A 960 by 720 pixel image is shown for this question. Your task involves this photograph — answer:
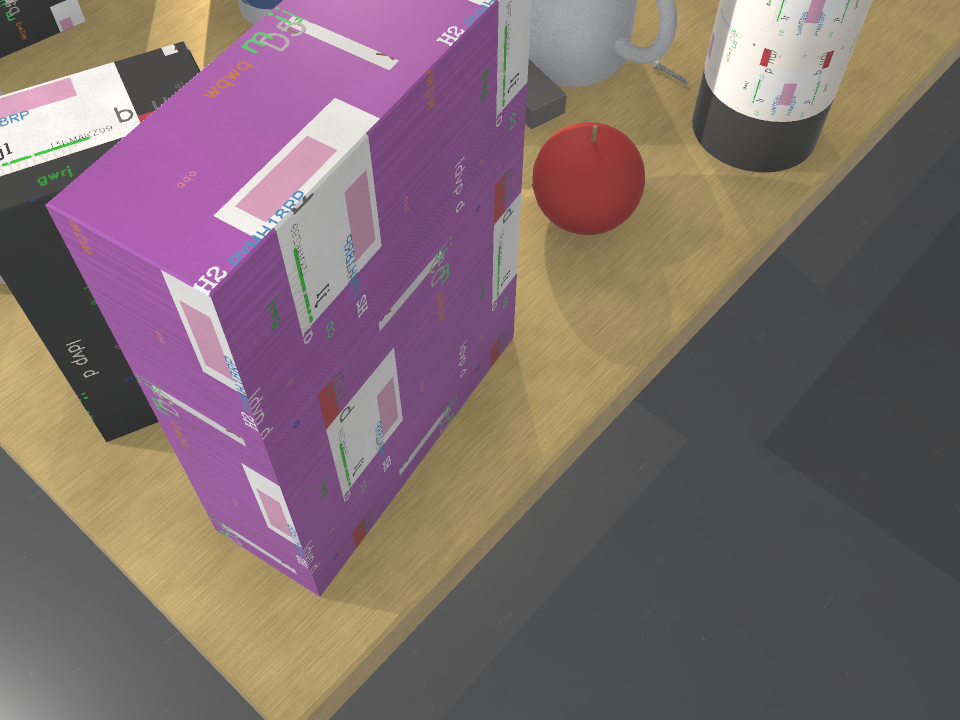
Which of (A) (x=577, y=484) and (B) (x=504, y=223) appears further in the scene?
(A) (x=577, y=484)

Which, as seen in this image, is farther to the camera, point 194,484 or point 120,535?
point 120,535

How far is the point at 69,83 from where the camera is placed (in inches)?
15.65

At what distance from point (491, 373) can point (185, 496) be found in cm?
16.1

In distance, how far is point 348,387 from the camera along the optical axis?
37.0 cm

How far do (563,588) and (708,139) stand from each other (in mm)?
763

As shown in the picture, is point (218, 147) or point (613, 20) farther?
point (613, 20)

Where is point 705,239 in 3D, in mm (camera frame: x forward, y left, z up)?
(566, -127, 68)

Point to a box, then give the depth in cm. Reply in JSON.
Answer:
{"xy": [315, 258], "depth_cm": 30.4}

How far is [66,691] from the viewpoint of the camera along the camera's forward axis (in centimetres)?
116.8

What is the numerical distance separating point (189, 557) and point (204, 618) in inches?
1.21

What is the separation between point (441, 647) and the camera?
1.20 m

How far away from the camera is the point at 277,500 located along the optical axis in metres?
0.37

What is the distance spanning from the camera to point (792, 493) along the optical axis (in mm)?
1310

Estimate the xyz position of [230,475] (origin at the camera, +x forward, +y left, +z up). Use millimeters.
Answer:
(383, 95, -44)

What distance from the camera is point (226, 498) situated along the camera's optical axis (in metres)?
0.41

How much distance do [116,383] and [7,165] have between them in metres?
0.12

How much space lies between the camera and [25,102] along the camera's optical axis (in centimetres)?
39.2
